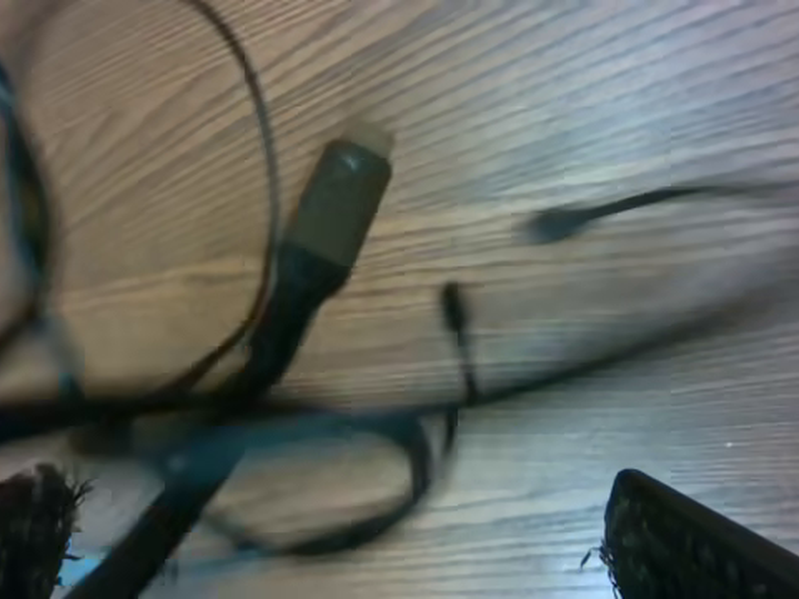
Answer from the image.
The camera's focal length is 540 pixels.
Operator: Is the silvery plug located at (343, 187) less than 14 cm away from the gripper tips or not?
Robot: no
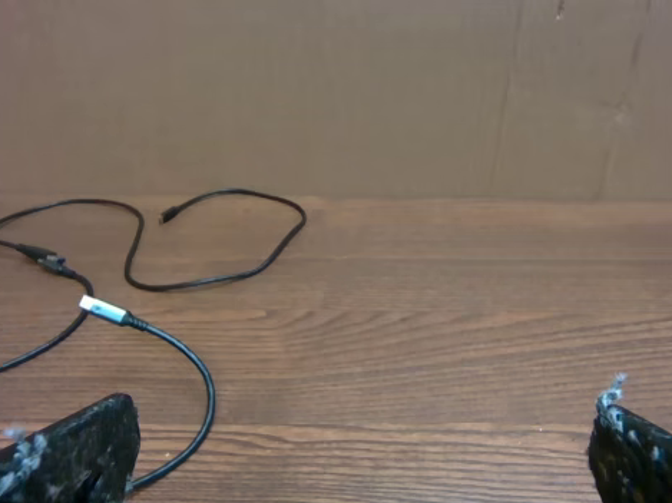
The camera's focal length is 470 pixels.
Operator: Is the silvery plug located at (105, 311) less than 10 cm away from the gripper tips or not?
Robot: no
